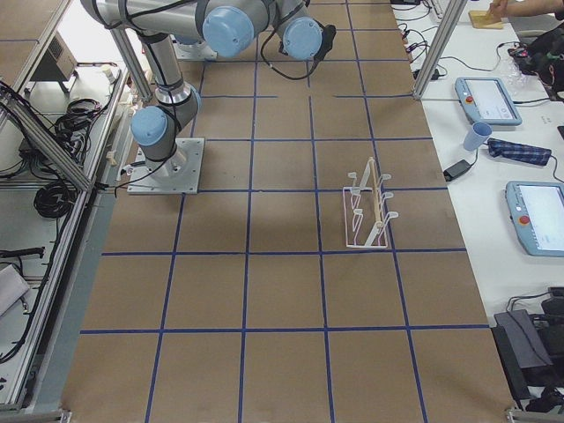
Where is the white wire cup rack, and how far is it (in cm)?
(367, 218), 111.8 cm
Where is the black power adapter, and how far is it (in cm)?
(461, 166), 129.9 cm
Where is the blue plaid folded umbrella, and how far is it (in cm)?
(540, 156), 130.4 cm
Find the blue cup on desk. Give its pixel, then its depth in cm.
(479, 131), 130.8 cm
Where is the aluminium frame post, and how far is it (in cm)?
(435, 54), 121.8 cm
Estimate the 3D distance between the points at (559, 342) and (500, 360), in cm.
16.2
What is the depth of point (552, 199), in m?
1.208
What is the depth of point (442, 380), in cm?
87.7
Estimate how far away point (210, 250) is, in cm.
106.7
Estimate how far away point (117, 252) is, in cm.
106.6
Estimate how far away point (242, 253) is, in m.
1.060
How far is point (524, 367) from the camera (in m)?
0.888
